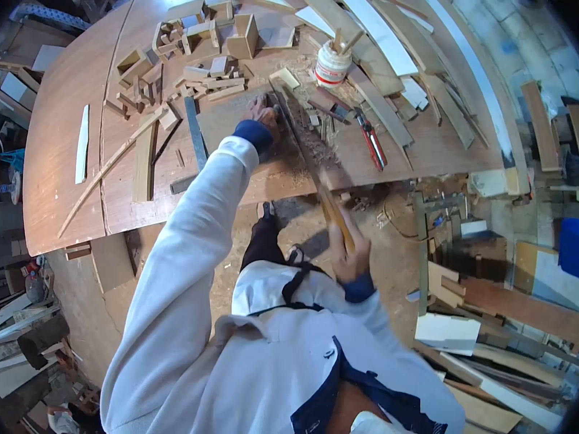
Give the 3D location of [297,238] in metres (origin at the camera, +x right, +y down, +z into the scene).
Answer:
(0.049, 0.122, 1.293)

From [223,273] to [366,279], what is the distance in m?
1.077

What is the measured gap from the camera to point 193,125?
0.509m

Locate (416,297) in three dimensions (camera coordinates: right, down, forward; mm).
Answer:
(903, 555, 1317)

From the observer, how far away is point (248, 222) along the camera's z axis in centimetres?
130.4

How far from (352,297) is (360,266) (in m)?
0.066

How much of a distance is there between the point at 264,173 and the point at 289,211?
770 mm

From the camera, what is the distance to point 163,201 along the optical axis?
0.518 m

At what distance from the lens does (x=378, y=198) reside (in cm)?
128.3

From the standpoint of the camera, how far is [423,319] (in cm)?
130.2

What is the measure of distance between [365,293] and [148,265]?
1.109 ft

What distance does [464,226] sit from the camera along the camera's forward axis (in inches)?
50.50

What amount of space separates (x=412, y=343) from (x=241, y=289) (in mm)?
1637

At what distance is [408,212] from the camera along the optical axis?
1.305m

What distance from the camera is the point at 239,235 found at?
50.64 inches

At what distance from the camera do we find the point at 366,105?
0.519 meters

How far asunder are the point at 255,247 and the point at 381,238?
0.938m

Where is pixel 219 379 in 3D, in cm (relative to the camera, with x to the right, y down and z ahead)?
(-5.7, 13.5, 14.2)
